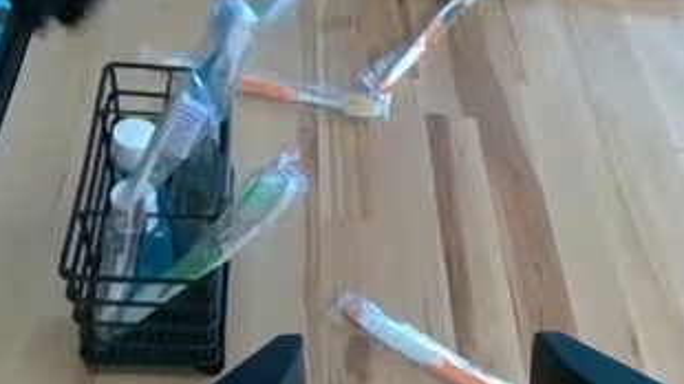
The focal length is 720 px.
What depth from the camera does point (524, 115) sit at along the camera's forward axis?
604mm

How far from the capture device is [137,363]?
0.410 m

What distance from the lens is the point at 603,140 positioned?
0.601 metres

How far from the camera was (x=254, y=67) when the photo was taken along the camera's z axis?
595 mm

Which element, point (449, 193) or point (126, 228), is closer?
point (126, 228)

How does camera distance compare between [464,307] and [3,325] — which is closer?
[3,325]

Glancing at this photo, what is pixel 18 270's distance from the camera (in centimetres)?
44.8

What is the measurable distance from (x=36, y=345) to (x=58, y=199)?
4.31 inches

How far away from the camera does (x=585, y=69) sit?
657 millimetres

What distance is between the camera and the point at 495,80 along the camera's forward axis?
0.627 metres

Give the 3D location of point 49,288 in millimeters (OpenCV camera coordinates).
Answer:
(-181, 60, 443)

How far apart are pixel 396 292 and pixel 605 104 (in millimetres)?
289

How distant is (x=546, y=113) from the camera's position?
2.001ft

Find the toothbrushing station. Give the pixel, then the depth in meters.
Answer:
(155,226), 0.377 meters

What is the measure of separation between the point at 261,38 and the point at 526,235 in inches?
10.90

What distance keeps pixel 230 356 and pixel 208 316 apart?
4.4 centimetres

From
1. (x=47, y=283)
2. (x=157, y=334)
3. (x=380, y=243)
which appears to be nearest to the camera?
(x=157, y=334)

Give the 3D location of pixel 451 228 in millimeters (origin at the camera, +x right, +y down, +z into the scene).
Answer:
(80, 27, 517)
